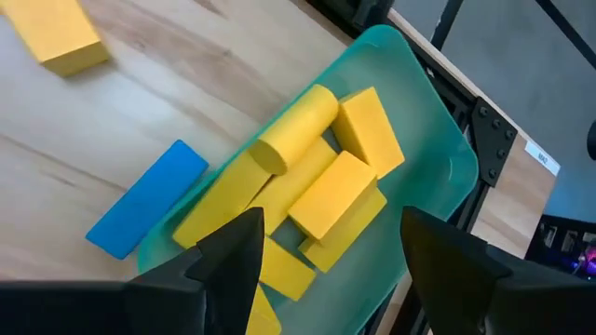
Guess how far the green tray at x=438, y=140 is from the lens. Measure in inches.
8.6 inches.

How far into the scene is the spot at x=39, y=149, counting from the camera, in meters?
0.167 meters.

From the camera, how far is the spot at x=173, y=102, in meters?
0.192 meters.

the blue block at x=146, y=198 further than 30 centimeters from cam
No.

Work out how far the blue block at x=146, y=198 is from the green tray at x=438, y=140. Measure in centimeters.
19.8 centimeters.

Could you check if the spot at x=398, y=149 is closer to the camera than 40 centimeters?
Yes.

